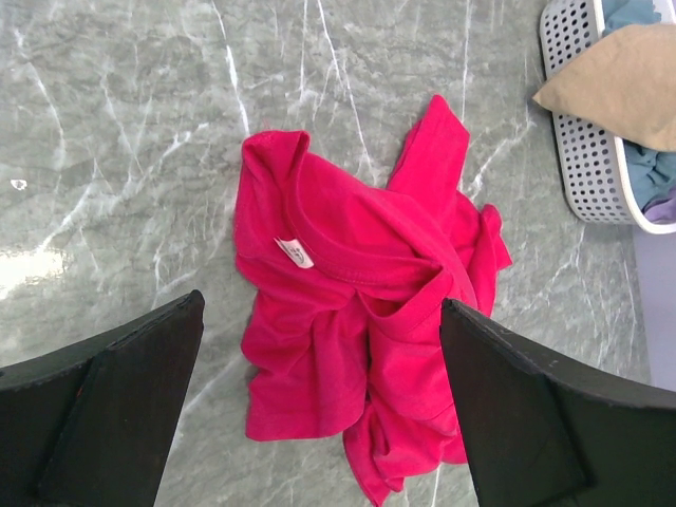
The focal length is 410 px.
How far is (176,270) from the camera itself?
28.2 centimetres

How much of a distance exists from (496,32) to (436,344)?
409 mm

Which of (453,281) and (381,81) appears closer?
(453,281)

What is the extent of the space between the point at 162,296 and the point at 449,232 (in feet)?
0.868

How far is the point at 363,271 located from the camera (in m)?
0.300

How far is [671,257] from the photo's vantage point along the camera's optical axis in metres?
0.640

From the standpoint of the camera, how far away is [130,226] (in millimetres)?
269

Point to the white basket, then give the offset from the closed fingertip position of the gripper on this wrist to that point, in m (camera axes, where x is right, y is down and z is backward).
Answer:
(592, 158), offset (0.317, -0.136, -0.350)

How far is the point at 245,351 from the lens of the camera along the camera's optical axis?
30.2 cm

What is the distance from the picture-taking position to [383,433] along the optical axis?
0.319 metres

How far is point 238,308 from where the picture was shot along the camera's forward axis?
0.303m

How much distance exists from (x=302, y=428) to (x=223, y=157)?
0.210 m

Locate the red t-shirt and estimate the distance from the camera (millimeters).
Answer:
(349, 306), 316 millimeters

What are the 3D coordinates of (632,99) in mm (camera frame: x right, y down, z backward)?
(314, -166, -433)

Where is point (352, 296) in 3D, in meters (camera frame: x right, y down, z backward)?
(0.012, 0.030, -0.310)

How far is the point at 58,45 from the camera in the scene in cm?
25.5

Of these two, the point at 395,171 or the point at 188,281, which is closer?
the point at 188,281

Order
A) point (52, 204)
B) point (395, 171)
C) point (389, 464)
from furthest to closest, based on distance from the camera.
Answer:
1. point (395, 171)
2. point (389, 464)
3. point (52, 204)

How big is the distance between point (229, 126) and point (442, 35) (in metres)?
0.277
